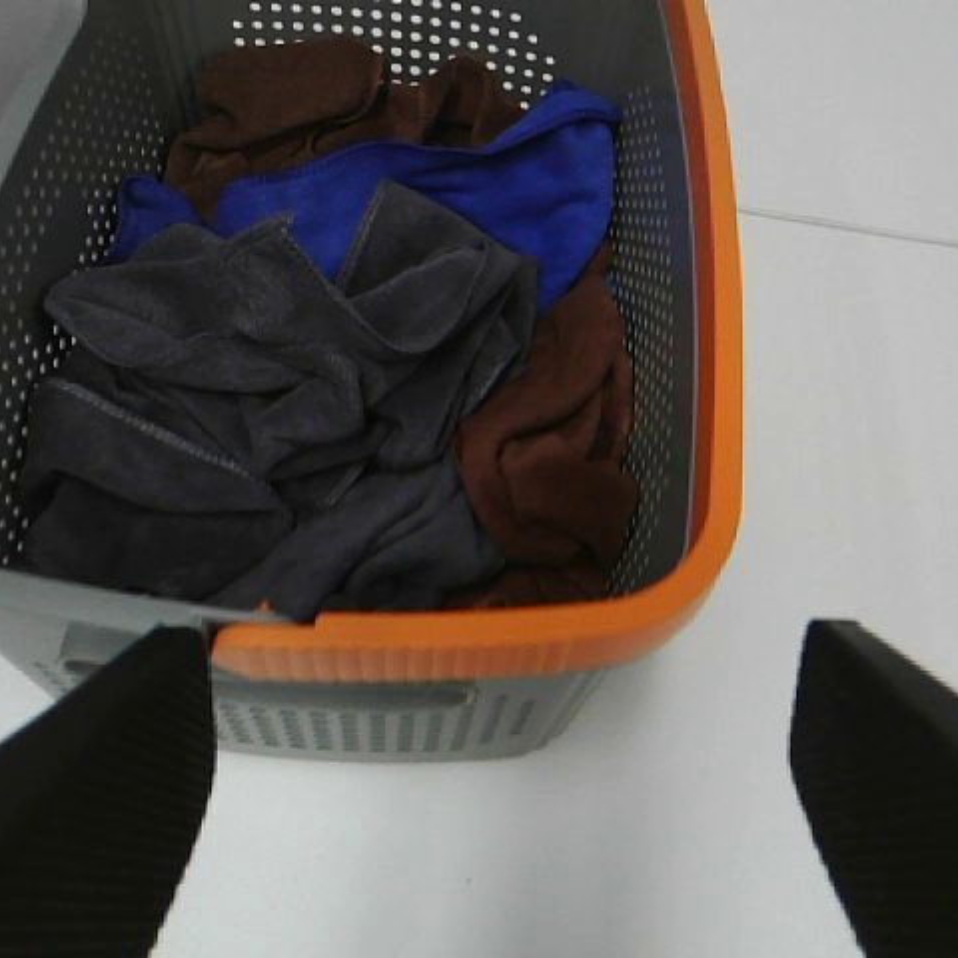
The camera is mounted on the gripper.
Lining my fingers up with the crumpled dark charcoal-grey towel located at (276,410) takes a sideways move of 86 mm to the left.
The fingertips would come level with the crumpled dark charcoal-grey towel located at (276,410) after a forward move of 274 mm.
